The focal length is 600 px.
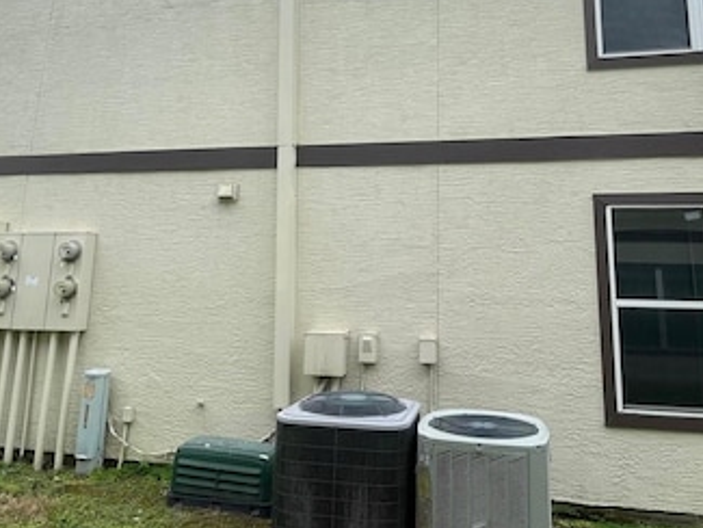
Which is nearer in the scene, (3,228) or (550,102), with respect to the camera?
(550,102)

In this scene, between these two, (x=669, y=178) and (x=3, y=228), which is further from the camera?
(x=3, y=228)

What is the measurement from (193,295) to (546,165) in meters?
3.07

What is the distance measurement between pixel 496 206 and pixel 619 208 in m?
0.89

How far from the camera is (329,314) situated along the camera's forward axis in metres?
4.86

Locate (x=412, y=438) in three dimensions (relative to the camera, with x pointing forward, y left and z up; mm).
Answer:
(3415, -342, -920)

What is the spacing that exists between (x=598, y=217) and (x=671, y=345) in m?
1.00

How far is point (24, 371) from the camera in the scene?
18.4ft

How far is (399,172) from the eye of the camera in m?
4.77

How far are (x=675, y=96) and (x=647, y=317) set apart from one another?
1639 mm

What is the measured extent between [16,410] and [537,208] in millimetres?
4703

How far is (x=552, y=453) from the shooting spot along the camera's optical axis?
14.4ft

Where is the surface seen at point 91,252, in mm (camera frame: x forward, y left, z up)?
(5420, 2261, 145)

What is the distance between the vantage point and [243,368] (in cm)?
505

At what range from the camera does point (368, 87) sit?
4.87m

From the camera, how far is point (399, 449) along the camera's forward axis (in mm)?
3308

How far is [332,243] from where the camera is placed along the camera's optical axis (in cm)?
489

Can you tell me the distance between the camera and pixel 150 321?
5303 millimetres

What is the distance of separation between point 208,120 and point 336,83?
3.94 feet

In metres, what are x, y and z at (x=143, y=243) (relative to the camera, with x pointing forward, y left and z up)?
(5.36, 1.80, 0.22)

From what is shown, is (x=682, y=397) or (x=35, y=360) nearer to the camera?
(x=682, y=397)
